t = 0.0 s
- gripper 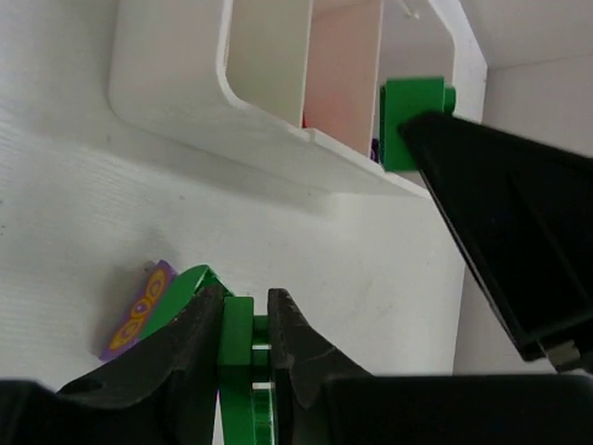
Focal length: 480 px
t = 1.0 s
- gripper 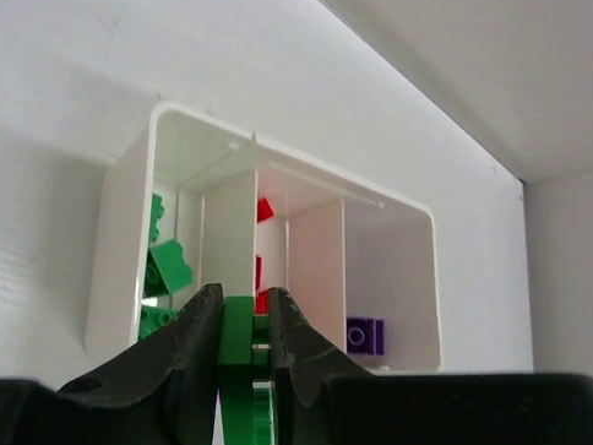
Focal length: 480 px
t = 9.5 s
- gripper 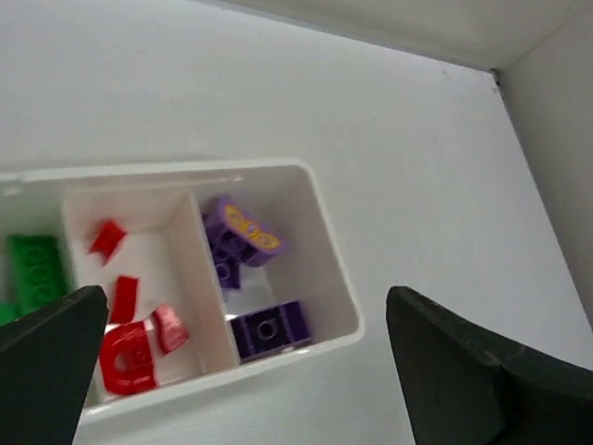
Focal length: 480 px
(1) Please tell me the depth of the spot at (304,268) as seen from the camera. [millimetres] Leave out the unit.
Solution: 379
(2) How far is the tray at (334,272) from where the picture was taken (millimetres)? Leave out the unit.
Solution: 353
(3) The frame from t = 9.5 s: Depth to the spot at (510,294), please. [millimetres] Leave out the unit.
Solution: 574
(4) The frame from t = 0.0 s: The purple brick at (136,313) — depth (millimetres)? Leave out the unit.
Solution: 245
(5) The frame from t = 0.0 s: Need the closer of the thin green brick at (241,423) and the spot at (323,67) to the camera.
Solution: thin green brick at (241,423)
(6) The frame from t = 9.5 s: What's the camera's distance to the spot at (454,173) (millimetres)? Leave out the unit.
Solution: 616
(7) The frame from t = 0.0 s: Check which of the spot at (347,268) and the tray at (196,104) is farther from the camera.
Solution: spot at (347,268)
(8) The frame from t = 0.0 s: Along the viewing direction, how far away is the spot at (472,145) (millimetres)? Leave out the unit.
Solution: 160
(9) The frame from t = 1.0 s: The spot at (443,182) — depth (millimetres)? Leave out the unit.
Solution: 646
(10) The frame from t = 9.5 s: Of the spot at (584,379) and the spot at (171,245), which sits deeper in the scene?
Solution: spot at (171,245)
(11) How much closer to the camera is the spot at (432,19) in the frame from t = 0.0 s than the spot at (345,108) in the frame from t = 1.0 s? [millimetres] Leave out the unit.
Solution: 151
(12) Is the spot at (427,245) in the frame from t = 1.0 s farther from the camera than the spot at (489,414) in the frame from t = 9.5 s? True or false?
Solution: True
